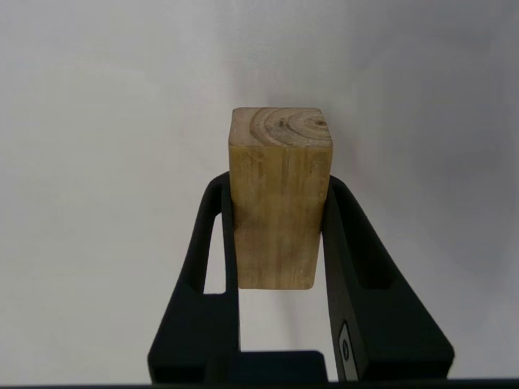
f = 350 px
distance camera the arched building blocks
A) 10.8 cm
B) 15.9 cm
A) 10.8 cm
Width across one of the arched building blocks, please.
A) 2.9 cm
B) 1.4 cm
A) 2.9 cm
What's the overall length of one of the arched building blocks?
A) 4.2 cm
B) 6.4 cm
B) 6.4 cm
